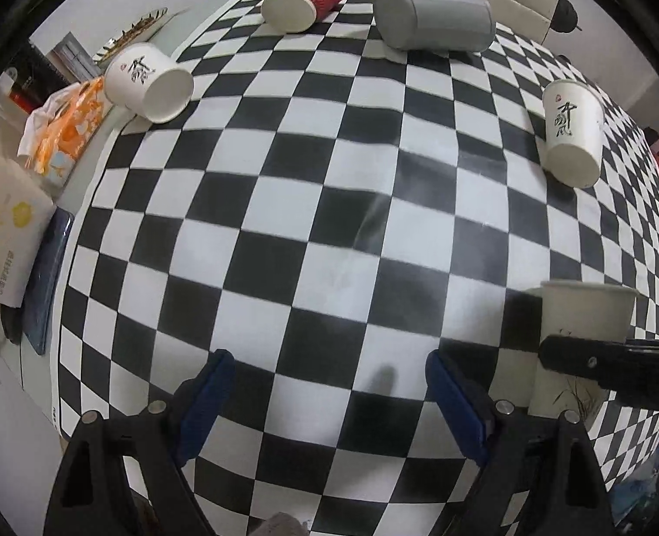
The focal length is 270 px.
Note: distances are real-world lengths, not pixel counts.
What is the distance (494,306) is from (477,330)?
19mm

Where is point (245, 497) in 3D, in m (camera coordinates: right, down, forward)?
(-0.054, 0.145, 0.117)

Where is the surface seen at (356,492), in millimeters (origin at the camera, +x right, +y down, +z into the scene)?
(16, 132, 118)

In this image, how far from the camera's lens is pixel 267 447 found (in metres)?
0.126

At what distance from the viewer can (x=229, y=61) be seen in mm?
190

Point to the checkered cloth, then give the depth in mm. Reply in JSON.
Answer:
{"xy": [310, 225], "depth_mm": 152}

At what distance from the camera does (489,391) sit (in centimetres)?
12.8

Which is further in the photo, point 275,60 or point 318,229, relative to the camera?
point 275,60

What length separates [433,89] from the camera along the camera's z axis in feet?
0.572

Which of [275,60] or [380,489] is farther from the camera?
[275,60]

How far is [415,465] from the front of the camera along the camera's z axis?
0.396 ft

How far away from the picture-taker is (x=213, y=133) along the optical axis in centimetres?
16.9

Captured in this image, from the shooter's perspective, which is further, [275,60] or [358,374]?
[275,60]

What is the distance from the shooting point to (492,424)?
60 mm

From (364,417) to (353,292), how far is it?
70mm

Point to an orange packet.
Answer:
(65, 125)

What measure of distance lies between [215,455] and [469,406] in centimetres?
14.6

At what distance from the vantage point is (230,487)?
0.389 feet
